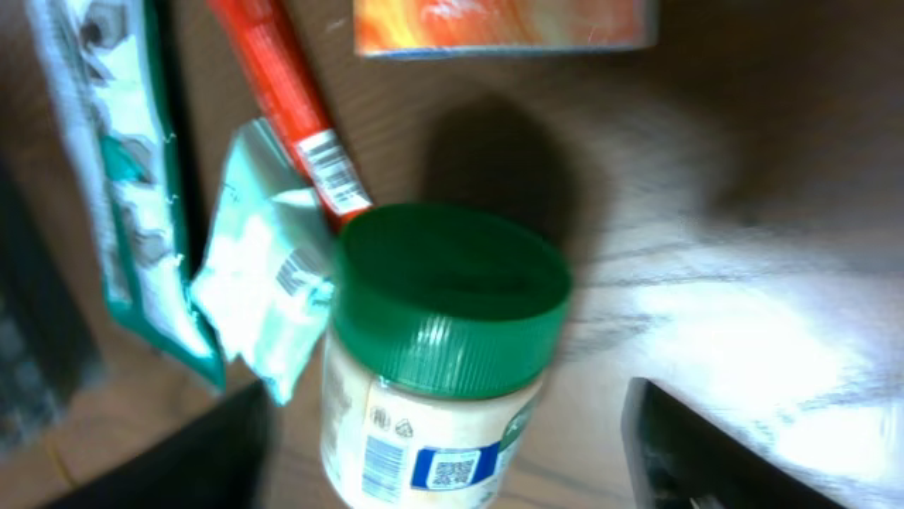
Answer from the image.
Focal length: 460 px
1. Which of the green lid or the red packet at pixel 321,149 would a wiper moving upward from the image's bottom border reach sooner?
the green lid
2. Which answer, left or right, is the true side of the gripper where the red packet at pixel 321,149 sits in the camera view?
left
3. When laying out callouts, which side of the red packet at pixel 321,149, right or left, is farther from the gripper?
left
